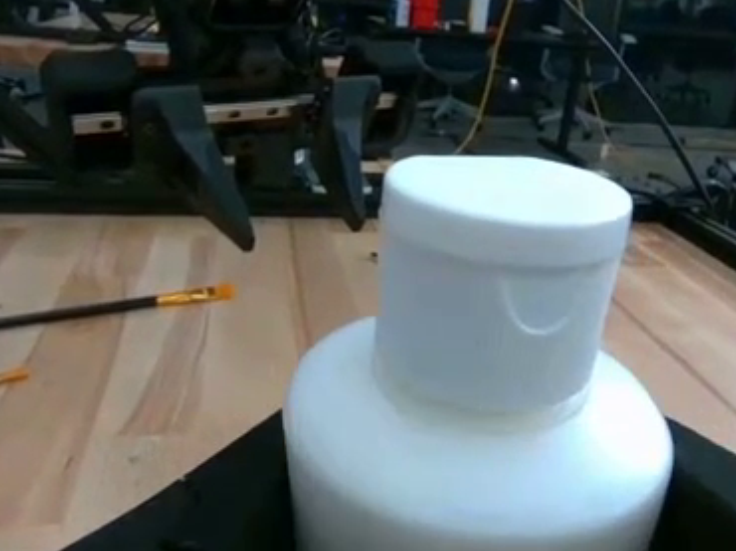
width of the white flip cap at (504,225) more than 1 cm?
[1] Yes
[2] No
1
Considering only the image's vertical axis, to reach the white flip cap at (504,225), which way does the white squeeze bottle need to move?
[1] up
[2] down
1
Is it left or right that the white flip cap at (504,225) needs to move in order to be horizontally centred in the image?
[1] left
[2] right
1
